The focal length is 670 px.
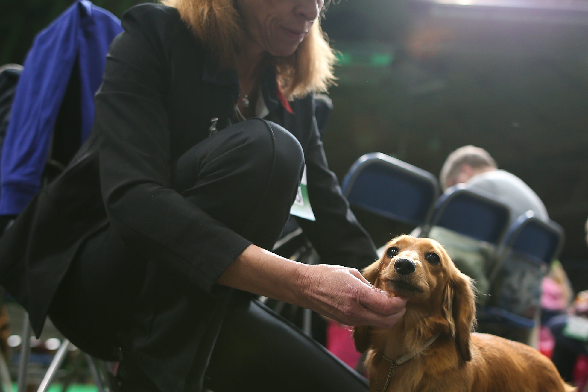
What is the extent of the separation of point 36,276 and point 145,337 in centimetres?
25

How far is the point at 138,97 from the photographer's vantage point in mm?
1175

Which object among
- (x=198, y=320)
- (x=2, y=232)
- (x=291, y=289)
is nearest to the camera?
(x=291, y=289)

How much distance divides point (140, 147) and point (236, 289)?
35 centimetres

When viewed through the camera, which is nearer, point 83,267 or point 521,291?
point 83,267

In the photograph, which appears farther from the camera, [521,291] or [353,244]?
[521,291]

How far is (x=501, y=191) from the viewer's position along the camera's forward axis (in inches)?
122

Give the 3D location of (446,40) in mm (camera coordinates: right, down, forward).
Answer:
(2003, -2045, 8656)

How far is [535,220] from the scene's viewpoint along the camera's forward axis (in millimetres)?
2652

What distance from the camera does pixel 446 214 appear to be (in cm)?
247

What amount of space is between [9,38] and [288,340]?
8.95 metres

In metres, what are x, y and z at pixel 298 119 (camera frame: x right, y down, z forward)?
(0.01, -0.17, 1.53)

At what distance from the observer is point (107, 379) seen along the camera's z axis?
1718 mm

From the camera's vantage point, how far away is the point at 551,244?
2848 mm

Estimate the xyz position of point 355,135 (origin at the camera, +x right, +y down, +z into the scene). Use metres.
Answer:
(0.78, -0.76, 8.31)

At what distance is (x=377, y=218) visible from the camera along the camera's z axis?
234cm

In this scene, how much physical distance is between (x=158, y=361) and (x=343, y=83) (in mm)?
3542

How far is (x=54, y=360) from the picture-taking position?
202cm

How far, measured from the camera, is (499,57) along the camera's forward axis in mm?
9226

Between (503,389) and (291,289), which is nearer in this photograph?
(291,289)

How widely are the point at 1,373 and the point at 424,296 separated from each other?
5.23 feet

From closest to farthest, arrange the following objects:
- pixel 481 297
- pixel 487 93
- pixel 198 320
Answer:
pixel 198 320 → pixel 481 297 → pixel 487 93

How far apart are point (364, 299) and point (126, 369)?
68 cm
